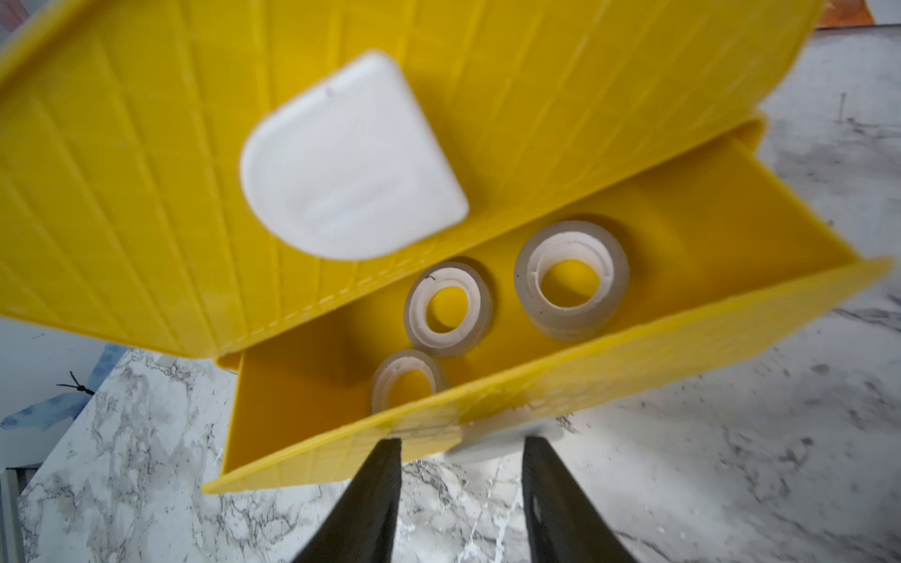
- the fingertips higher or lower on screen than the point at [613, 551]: higher
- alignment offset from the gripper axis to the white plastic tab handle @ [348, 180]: 20 mm to the left and 77 mm up
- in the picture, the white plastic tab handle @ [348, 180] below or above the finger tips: above
